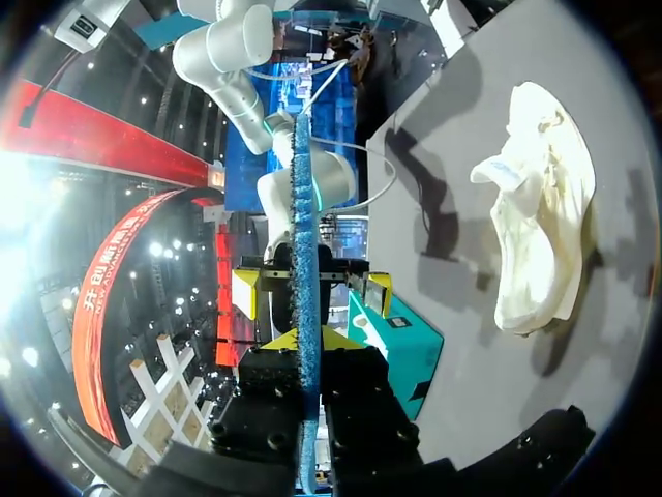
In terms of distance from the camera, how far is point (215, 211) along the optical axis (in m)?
6.37

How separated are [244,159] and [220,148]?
5.27 meters

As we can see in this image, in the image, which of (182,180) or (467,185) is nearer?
(467,185)

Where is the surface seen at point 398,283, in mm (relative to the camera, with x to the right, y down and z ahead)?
(240, 114, 653)

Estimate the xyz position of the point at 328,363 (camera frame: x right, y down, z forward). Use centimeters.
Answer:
(0.2, 4.7, 7.9)

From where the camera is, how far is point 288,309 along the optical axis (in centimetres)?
23.3

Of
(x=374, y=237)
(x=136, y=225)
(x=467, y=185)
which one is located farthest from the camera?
(x=136, y=225)

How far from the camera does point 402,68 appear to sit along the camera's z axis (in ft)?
5.48

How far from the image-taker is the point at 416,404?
1.367 feet

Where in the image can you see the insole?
(304,206)

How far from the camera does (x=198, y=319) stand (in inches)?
233.80

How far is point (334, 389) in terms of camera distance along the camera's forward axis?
69mm

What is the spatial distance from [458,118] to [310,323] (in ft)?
1.50

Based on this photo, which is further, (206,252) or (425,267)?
(206,252)

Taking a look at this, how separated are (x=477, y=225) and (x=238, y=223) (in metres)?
6.91

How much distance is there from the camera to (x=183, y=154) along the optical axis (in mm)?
4228

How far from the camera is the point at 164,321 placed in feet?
14.90

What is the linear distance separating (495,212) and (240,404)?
0.772 feet
